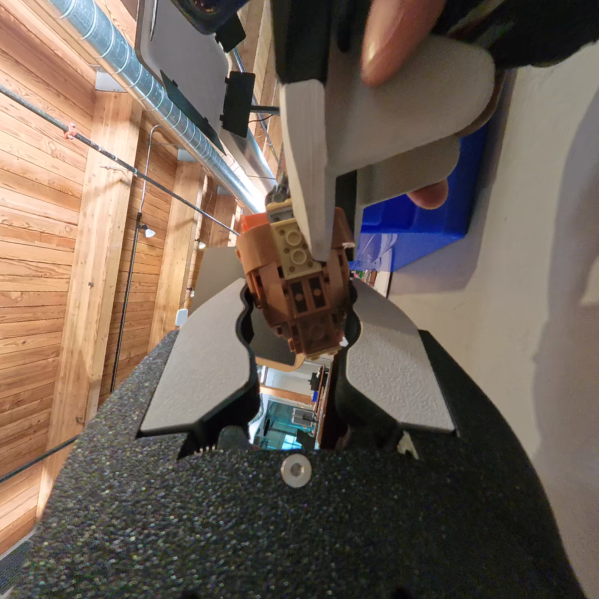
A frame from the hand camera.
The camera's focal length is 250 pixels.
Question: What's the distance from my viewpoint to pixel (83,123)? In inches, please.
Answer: ~91.3 inches

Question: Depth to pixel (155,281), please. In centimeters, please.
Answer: ~362.9 centimeters

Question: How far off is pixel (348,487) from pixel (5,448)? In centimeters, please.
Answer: ~356.2 centimeters

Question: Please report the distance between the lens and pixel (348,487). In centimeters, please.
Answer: ~4.7 centimeters

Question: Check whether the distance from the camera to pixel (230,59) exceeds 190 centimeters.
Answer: yes

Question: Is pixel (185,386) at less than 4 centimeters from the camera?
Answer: no

